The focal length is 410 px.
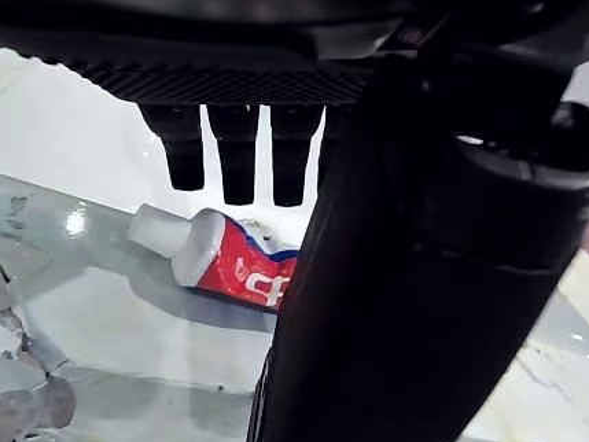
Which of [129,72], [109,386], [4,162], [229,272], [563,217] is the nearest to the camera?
[563,217]

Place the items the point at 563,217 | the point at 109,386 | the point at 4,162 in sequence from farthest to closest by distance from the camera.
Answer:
1. the point at 4,162
2. the point at 109,386
3. the point at 563,217

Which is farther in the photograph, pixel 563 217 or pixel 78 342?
pixel 78 342

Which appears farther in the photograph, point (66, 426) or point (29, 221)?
point (29, 221)

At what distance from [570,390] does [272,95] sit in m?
0.26

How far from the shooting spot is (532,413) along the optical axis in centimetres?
20.5

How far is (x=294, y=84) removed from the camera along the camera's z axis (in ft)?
0.23

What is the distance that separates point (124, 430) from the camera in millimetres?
140

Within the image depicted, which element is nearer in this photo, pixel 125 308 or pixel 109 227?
pixel 125 308

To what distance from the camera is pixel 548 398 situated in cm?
22.1

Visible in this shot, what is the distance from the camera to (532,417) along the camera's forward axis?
202mm

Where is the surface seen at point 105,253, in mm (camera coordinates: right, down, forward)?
(-74, 13, 163)

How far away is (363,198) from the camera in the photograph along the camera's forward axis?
4.5cm

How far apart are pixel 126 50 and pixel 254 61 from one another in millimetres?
17

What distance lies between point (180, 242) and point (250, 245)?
2.6 centimetres

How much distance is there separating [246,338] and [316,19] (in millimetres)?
133

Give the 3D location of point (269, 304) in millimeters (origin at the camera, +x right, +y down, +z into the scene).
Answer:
(-9, 32, 160)

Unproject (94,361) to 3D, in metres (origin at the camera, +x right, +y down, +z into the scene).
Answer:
(-0.061, 0.043, 0.127)

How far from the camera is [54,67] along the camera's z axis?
0.26 meters

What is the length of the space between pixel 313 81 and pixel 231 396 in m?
0.11

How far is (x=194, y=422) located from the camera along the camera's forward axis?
0.469ft

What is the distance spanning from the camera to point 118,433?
141 mm

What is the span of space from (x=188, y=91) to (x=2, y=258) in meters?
0.11
